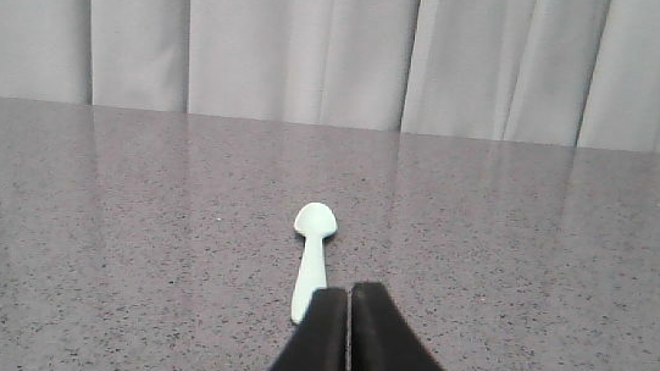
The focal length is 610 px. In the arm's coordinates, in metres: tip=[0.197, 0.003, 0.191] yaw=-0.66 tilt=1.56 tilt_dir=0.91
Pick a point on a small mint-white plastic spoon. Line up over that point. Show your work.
Small mint-white plastic spoon: pixel (311, 258)
Going straight down, the gripper lands: below the picture
Error right in the picture ≈ 0.001 m
Error up in the picture ≈ 0.256 m
Picture right, in the arm's axes = (cos(yaw), sin(yaw)) = (cos(-0.66), sin(-0.66)) = (0.790, -0.613)
Picture up, in the arm's axes = (-sin(yaw), cos(yaw)) = (0.613, 0.790)
Move = error right × picture right + error up × picture up = 0.001 × (0.790, -0.613) + 0.256 × (0.613, 0.790) = (0.158, 0.202) m
Goal = tip + move = (0.197, 0.003) + (0.158, 0.202) = (0.355, 0.205) m
Distance to move = √(0.158² + 0.202²) = 0.256 m
Lined up to begin with (within 0.02 m)? 0.256 ≥ 0.02, so no
